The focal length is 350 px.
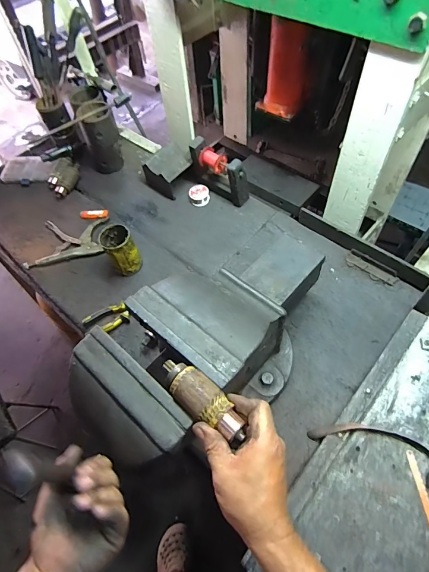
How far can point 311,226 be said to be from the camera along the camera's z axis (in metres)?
0.886

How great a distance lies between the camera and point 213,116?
2542 millimetres

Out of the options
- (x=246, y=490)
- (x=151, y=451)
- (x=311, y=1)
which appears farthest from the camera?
(x=311, y=1)

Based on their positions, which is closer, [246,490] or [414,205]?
[246,490]

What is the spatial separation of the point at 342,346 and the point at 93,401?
1.710 feet

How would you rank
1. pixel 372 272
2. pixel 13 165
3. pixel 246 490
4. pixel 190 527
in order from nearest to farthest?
pixel 246 490 < pixel 372 272 < pixel 13 165 < pixel 190 527

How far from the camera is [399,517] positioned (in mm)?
544

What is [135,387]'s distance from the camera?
44.5 centimetres

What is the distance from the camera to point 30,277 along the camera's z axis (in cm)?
92.3

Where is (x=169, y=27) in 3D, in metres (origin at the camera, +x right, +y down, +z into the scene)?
(-0.123, -0.707, 0.945)

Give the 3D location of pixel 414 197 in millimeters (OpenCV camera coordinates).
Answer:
(839, -373, 1452)

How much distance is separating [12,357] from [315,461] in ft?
5.111

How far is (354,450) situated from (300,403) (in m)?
0.123

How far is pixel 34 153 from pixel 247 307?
3.449ft

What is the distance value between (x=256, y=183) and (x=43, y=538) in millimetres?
1148

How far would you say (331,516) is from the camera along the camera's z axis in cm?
55.2

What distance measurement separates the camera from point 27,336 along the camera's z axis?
1701 mm

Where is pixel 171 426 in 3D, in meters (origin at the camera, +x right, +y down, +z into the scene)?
(-0.052, 0.169, 0.417)

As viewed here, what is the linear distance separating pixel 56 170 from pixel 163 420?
94.5cm

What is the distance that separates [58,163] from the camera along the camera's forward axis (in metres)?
1.082

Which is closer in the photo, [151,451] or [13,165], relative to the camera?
[151,451]

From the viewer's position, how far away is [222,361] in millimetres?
456

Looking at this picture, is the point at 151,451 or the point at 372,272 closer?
the point at 151,451
